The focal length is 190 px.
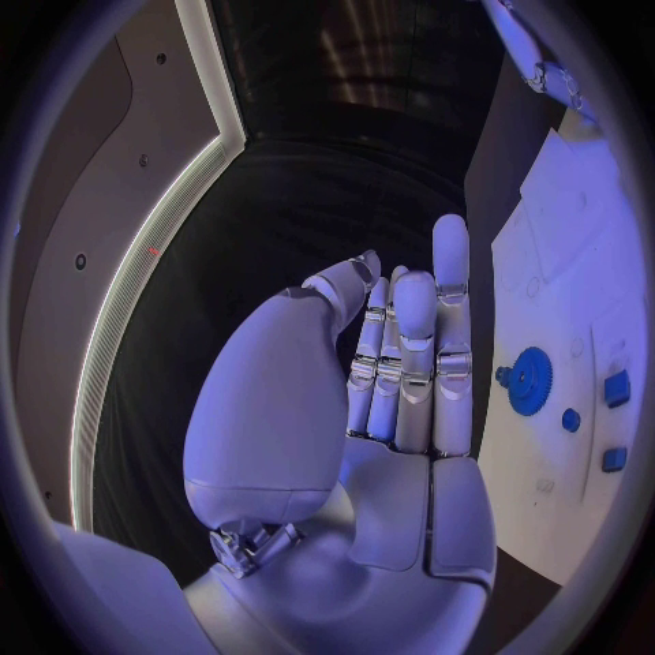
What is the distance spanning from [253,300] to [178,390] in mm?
471

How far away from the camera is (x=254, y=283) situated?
0.72m

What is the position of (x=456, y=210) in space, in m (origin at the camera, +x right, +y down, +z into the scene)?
(0.625, -0.468, 0.728)

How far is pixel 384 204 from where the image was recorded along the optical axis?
2.512 ft

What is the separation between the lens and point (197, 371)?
64.6cm

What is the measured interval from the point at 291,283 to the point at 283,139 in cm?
101.3

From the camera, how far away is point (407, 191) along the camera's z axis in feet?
2.55

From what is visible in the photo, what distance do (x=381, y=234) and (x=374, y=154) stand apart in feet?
1.66

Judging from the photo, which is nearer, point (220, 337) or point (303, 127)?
point (220, 337)

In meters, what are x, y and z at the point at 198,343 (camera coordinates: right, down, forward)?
(-0.564, 0.050, 0.679)

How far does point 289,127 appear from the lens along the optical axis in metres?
0.96

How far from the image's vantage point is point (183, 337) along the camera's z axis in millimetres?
691

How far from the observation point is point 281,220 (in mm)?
804

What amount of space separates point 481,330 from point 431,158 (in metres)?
0.98

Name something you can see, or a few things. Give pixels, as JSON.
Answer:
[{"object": "blue gear", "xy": [528, 380]}]

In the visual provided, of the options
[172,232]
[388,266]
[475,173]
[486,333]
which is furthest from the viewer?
[172,232]

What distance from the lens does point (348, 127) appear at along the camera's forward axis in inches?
33.79
